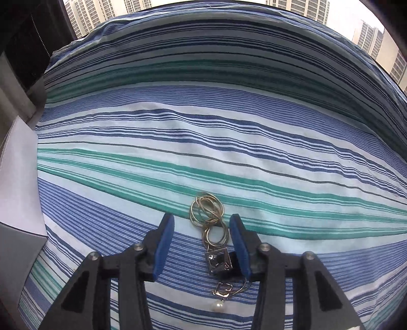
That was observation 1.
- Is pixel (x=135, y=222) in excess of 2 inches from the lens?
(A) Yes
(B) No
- A
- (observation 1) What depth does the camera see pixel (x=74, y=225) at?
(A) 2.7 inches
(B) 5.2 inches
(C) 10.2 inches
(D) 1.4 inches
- B
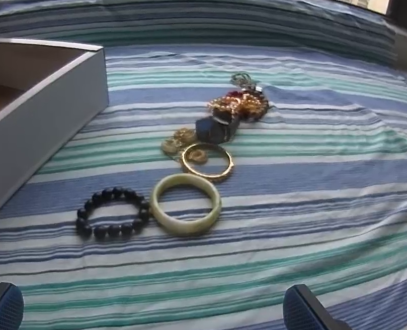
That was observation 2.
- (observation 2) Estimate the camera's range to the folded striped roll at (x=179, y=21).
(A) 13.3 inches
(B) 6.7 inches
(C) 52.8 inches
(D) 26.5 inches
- D
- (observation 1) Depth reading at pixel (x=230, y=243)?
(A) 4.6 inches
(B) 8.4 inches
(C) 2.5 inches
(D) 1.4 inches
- A
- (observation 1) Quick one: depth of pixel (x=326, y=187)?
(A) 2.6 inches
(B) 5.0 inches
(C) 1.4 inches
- B
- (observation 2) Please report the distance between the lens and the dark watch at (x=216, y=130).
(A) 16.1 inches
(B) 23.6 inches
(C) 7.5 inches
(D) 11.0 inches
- A
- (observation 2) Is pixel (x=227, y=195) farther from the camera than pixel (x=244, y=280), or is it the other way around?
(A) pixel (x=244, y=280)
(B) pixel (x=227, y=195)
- B
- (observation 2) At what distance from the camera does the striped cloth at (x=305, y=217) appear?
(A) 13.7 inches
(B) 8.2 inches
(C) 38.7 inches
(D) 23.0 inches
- A
